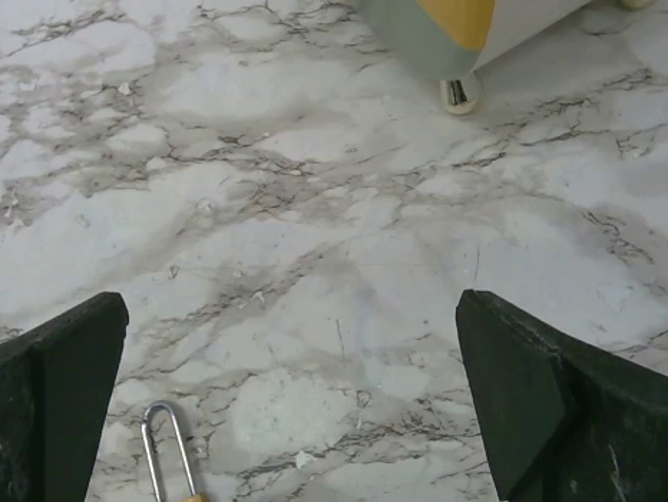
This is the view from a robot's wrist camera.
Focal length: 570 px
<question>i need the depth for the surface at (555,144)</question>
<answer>About 12.6 inches</answer>
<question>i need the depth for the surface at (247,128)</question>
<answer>About 14.4 inches</answer>
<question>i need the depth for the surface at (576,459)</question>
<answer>About 3.5 inches</answer>
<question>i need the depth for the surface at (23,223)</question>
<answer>About 14.7 inches</answer>
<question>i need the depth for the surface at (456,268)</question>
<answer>About 12.1 inches</answer>
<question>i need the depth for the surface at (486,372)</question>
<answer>About 5.1 inches</answer>
